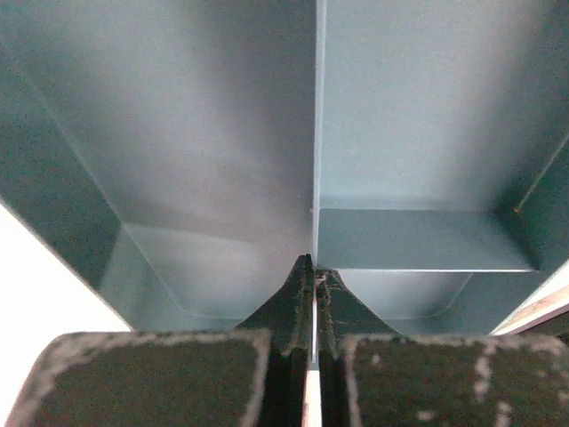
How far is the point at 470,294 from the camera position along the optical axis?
0.175 metres

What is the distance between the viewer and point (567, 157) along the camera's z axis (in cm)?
10.7

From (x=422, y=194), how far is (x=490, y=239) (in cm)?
2.8

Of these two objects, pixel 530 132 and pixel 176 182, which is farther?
pixel 176 182

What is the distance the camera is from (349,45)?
0.297ft

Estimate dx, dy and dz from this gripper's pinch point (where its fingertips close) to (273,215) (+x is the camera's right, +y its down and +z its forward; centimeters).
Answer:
(-1.7, -1.8, 0.4)

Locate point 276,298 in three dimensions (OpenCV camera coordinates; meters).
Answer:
(-0.002, 0.022, 0.099)

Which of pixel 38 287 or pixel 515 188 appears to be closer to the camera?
pixel 515 188

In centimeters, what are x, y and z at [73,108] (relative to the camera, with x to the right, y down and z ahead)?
(-6.2, -3.1, 11.9)

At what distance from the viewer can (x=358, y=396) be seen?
30 mm

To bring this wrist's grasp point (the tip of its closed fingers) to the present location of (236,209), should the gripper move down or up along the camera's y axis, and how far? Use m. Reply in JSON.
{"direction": "up", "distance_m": 0.021}

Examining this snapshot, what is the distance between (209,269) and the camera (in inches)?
7.30

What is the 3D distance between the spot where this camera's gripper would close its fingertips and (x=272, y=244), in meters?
0.026

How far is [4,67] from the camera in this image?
0.106m

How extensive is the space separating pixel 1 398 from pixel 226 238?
366 millimetres

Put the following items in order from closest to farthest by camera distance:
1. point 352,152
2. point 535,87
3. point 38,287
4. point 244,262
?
point 535,87 < point 352,152 < point 244,262 < point 38,287

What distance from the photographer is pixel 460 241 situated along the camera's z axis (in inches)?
5.05

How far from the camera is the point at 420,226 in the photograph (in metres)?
0.135

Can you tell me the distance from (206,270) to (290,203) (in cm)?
6.5

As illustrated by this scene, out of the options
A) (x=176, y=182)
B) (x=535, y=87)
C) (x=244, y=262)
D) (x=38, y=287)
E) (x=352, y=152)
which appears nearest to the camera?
(x=535, y=87)

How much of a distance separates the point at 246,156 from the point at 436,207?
7.3 centimetres

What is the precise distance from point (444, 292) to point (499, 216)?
64 mm

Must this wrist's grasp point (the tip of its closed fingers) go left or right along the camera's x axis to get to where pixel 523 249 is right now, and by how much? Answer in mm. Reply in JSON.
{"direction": "right", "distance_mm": 70}

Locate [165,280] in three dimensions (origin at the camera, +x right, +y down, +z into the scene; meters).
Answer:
(-0.058, 0.033, 0.193)

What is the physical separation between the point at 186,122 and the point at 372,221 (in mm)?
71

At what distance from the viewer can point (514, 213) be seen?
0.438 feet

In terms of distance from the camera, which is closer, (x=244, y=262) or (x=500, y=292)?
(x=500, y=292)
